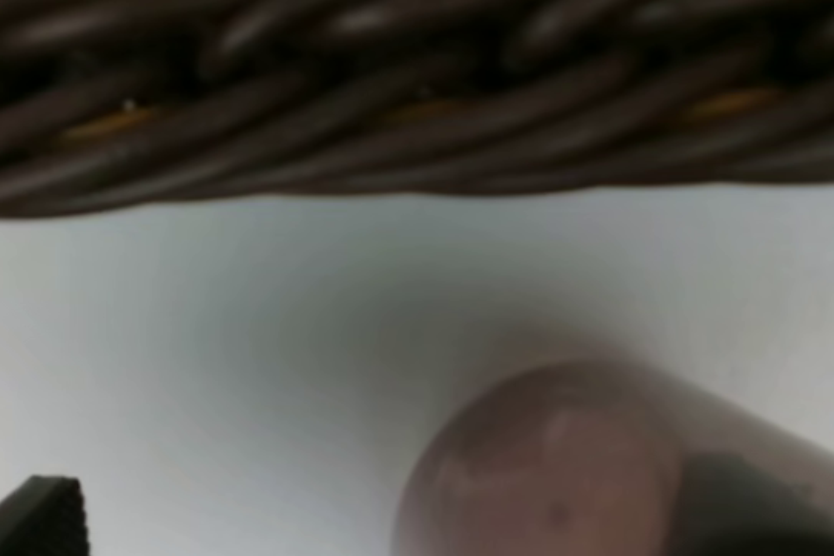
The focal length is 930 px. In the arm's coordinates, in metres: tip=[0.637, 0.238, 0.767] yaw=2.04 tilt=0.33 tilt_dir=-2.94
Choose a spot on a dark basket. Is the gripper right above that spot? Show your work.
Dark basket: pixel (76, 56)
Spot straight below the gripper: (356, 426)
Gap right in the image ≈ -0.027 m
Gap up in the image ≈ 0.050 m
Image right, in the arm's axes = (cos(yaw), sin(yaw)) = (cos(2.04), sin(2.04)) = (-0.452, 0.892)
Image up, in the arm's axes = (-sin(yaw), cos(yaw)) = (-0.892, -0.452)
Move = gap right * image right + gap up * image up = -0.027 * (-0.452, 0.892) + 0.050 * (-0.892, -0.452) = (-0.032, -0.047) m
Goal = tip + move = (0.637, 0.238) + (-0.032, -0.047) = (0.605, 0.191) m
Distance to move = sqrt((-0.032)^2 + (-0.047)^2) = 0.057 m
Lined up (within 0.02 m)? 0.057 >= 0.02, so no
